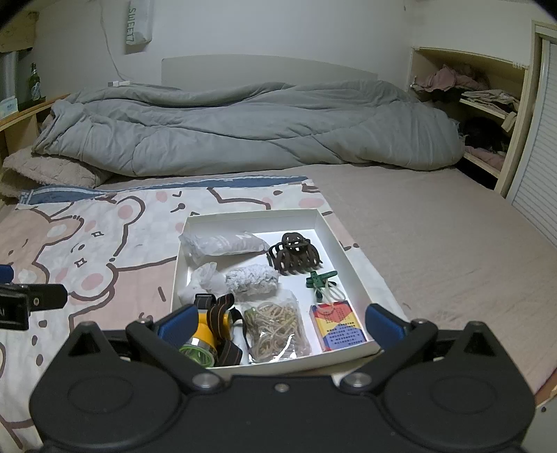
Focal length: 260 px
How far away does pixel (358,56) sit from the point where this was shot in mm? About 1117 millimetres.
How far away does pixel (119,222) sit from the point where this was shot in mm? About 520 millimetres.
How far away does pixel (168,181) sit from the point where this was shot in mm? About 741 millimetres.
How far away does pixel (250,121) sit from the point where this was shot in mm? About 815 millimetres.
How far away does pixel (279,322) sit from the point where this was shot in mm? About 325 millimetres.
